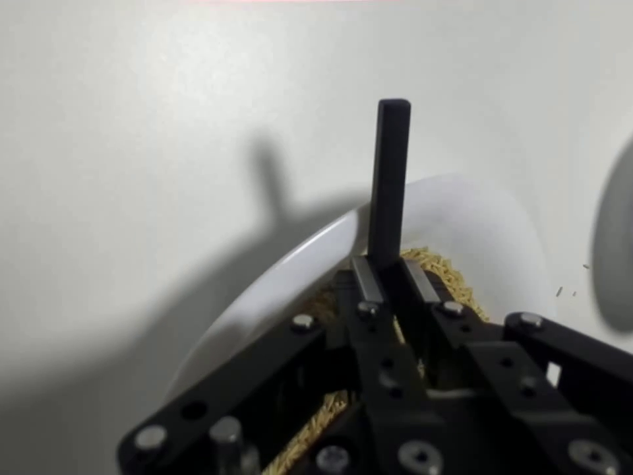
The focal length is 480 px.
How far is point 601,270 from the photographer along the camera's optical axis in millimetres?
351

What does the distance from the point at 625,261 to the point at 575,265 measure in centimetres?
7.1

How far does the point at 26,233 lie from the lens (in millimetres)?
147

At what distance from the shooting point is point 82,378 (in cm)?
16.2

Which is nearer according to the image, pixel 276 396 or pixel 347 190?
pixel 276 396

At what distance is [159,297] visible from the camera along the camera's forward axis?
0.173 m

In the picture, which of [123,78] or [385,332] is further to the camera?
[123,78]

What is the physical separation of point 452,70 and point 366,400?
0.196m

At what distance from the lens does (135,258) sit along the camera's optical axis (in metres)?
0.167

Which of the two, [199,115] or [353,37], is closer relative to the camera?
[199,115]

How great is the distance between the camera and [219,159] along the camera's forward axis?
17.9 cm

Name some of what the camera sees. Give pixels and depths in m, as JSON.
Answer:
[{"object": "spoon", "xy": [390, 171], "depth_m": 0.155}]

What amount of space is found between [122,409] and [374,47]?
17.8cm

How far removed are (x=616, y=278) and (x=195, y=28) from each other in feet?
1.143

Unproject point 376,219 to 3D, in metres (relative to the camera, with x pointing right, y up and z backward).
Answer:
(0.020, 0.006, -0.158)

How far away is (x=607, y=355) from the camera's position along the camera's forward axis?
0.365ft

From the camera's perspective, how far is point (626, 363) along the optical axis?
4.29 inches

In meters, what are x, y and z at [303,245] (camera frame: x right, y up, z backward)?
(-0.004, -0.003, -0.162)
